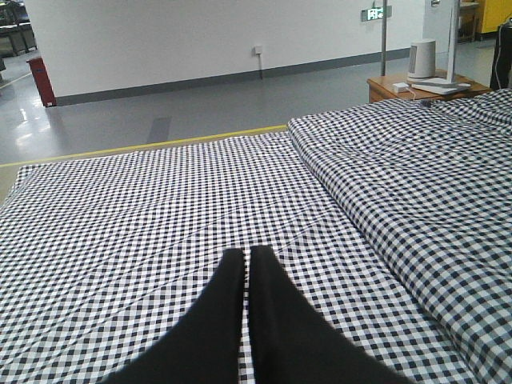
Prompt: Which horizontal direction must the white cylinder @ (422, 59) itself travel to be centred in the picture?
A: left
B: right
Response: A

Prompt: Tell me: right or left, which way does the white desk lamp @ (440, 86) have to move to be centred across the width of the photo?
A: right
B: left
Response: B

